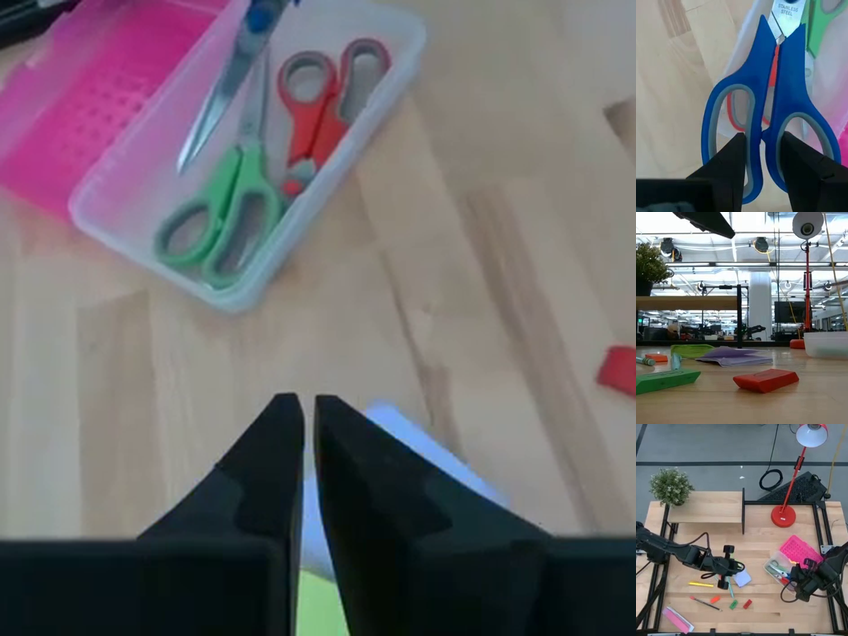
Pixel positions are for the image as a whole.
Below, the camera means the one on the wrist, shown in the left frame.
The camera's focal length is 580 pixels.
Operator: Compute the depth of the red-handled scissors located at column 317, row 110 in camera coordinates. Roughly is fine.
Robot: 37 centimetres
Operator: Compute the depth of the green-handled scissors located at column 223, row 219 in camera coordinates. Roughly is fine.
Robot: 34 centimetres
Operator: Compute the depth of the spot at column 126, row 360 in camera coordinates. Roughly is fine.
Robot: 33 centimetres
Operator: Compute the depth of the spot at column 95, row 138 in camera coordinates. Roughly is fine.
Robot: 40 centimetres
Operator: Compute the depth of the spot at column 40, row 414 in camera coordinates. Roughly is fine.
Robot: 32 centimetres
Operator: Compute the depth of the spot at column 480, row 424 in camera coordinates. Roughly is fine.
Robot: 28 centimetres
